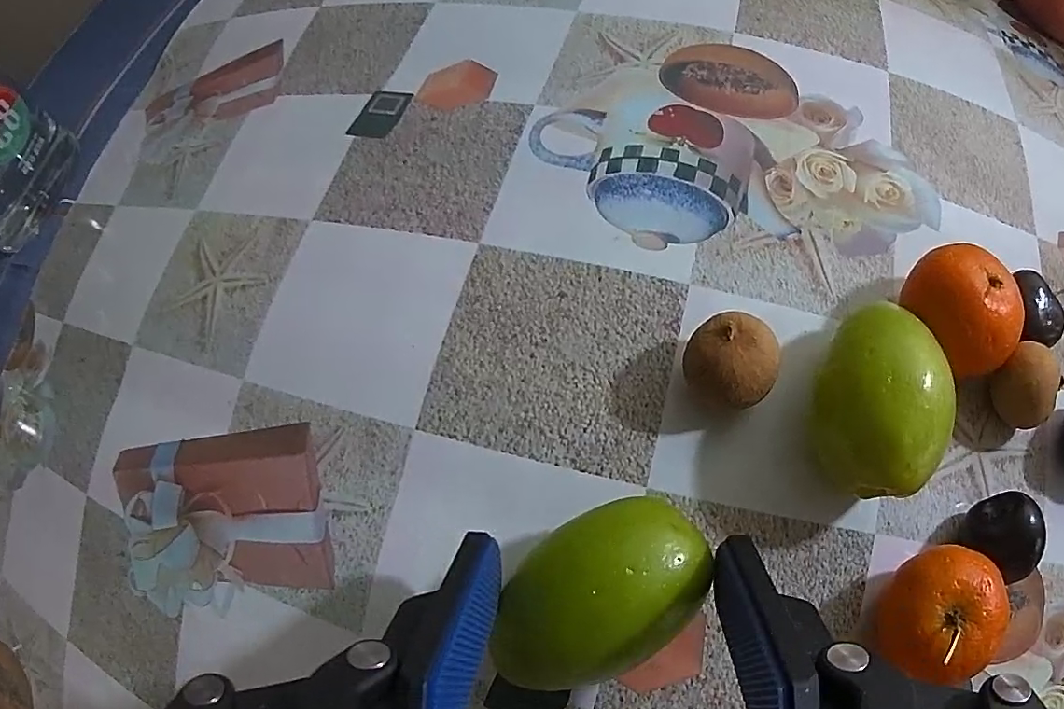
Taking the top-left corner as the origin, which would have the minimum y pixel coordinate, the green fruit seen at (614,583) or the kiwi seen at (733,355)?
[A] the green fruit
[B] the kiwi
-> B
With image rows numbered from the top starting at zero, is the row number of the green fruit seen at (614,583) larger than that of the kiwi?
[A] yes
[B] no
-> A
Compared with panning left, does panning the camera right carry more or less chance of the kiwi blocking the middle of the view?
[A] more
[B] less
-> A
